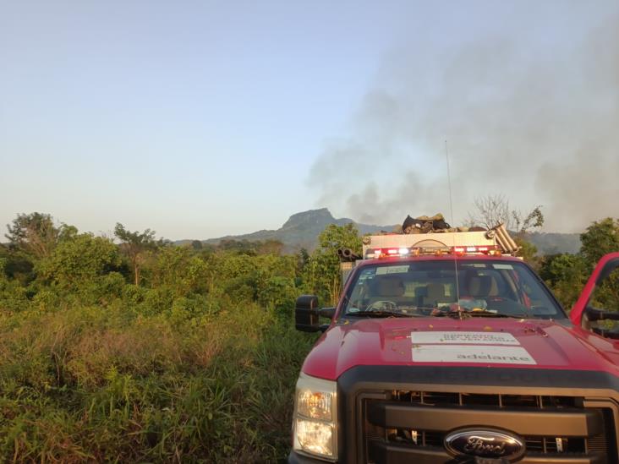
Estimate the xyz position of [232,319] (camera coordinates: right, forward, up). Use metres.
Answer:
(-1.48, 8.79, -1.70)

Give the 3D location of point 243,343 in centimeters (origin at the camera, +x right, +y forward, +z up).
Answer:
(-91, 627, -154)

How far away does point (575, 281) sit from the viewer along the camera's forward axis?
556 inches

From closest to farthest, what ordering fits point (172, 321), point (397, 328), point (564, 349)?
point (564, 349) < point (397, 328) < point (172, 321)

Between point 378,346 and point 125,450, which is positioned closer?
point 378,346

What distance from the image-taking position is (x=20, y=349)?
5672mm

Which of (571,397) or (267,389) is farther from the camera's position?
(267,389)

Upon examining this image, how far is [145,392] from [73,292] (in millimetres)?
11384

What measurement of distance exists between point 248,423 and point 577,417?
2.83m

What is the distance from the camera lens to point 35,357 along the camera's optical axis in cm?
541

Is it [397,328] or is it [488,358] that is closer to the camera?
[488,358]

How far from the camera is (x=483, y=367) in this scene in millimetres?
2027

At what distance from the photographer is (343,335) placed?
108 inches

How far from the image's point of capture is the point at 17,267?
60.5ft

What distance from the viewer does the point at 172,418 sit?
382 centimetres

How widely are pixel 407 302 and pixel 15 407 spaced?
350 centimetres

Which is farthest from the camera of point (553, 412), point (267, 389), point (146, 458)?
point (267, 389)

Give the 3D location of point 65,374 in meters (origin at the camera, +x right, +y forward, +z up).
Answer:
(-2.88, 5.38, -1.69)

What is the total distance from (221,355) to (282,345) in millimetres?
1090

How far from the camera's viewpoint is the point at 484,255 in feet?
12.7

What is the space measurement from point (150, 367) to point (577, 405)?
4.69m

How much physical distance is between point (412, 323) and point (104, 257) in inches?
583

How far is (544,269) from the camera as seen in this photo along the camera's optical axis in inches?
802
